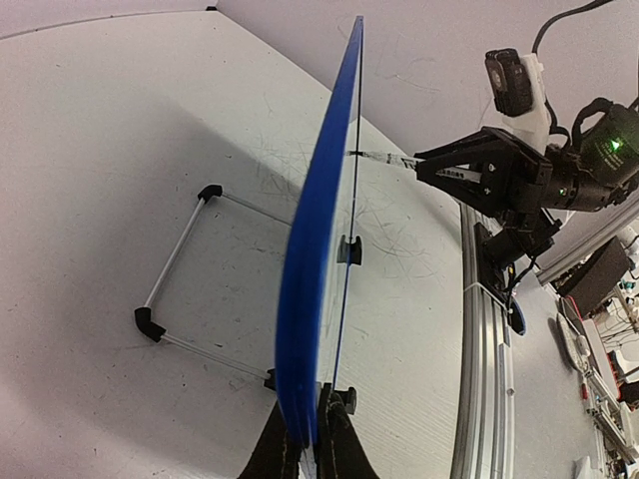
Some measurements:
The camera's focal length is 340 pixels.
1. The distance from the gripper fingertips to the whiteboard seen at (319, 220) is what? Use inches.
About 2.6 inches
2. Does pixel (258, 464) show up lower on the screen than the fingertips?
Yes
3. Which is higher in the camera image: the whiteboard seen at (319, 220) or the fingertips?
The whiteboard seen at (319, 220)
